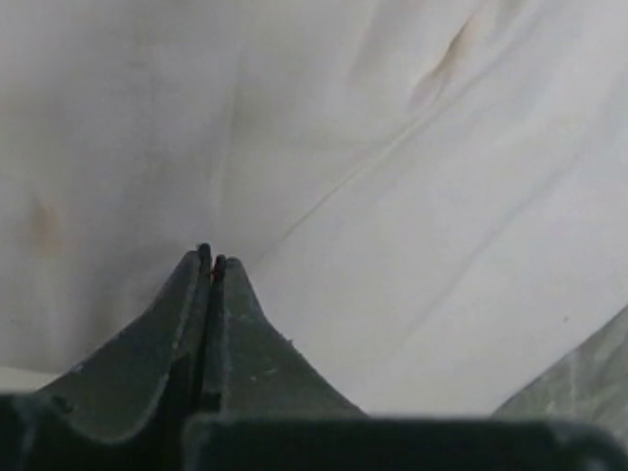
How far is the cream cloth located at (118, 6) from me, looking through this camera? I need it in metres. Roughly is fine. Roughly 0.14 metres
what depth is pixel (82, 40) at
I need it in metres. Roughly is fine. Roughly 0.14 metres
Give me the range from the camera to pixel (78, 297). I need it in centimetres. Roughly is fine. Roughly 16 centimetres
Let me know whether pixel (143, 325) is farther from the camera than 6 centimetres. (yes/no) Yes
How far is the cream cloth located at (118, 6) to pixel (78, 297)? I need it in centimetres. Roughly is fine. Roughly 6 centimetres
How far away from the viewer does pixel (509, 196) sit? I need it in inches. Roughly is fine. Roughly 8 inches
